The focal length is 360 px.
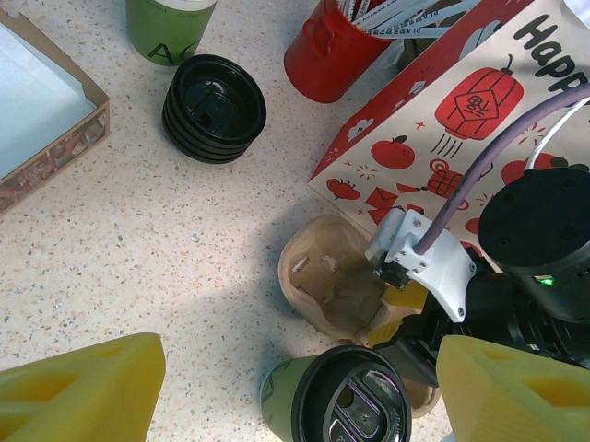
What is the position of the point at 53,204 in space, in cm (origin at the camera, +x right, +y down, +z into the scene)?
(-19.8, -1.3, 29.2)

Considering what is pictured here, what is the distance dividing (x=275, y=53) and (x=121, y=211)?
0.273 meters

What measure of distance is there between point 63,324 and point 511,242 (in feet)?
1.006

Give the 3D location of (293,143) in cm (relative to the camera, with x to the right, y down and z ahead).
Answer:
(-0.2, -9.0, 41.8)

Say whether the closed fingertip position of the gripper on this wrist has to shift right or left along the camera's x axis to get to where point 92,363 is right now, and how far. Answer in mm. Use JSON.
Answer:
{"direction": "left", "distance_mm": 43}

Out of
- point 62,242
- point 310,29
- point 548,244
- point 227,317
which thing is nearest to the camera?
point 548,244

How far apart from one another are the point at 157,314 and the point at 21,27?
0.251 metres

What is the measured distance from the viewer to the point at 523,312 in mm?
223

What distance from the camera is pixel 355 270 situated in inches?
14.82

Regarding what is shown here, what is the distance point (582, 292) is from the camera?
162 millimetres

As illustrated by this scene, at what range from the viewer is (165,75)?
37.1 centimetres

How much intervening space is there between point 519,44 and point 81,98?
1.072 ft

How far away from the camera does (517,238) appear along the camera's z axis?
17.2cm

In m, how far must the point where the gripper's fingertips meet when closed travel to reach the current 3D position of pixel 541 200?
0.150

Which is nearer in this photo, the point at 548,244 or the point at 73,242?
the point at 548,244

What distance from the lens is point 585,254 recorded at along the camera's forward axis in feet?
0.485

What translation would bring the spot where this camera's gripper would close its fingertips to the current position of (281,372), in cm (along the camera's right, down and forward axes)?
(-1.2, 8.8, 19.4)

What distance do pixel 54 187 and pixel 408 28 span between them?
14.45 inches

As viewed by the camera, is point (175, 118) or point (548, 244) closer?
point (548, 244)

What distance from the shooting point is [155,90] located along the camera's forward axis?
0.361 metres

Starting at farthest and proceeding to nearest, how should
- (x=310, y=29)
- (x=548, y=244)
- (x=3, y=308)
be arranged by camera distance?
(x=310, y=29), (x=3, y=308), (x=548, y=244)

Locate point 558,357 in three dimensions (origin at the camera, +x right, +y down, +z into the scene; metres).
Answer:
(0.161, 0.084, 0.217)

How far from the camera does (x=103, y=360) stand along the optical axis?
7.4cm

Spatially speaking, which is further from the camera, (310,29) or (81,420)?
(310,29)

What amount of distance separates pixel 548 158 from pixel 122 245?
0.344 meters

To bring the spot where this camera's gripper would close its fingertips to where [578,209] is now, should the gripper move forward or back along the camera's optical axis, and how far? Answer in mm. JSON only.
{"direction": "forward", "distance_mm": 63}

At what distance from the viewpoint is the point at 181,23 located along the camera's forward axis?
30.5 cm
